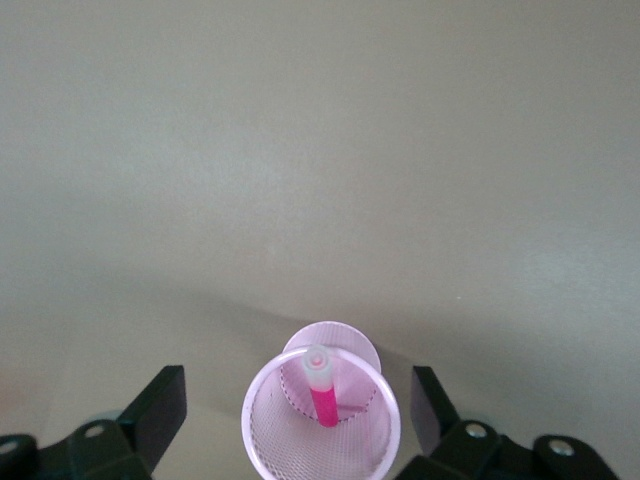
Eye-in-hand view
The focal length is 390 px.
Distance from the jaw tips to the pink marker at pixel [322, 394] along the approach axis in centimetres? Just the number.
5.3
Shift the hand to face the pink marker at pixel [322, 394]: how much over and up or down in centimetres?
1.0 right / 2.8 down
